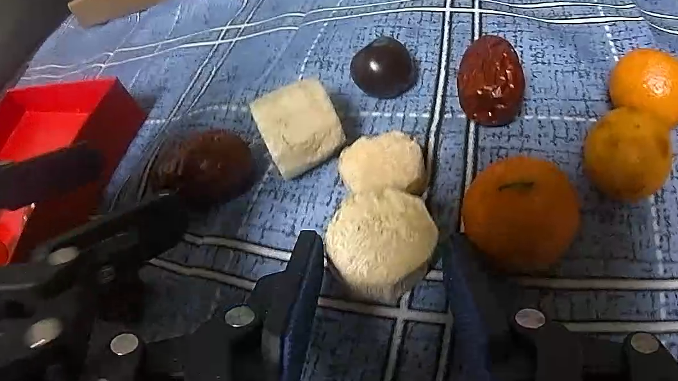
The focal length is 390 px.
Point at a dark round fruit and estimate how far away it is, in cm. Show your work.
Location: (382, 70)
Endpoints: (358, 86), (409, 53)
Apparent size = sqrt((409 - 358)^2 + (86 - 53)^2) = 61 px
Actual size: about 2.7 cm
Distance from the camera = focal length * actual size / apparent size = 390 * 2.7 / 61 = 17.3 cm
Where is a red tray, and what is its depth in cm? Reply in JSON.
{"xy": [65, 104], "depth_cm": 24.0}
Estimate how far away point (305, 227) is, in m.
0.147
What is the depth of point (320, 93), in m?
0.151
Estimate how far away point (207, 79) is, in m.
0.225
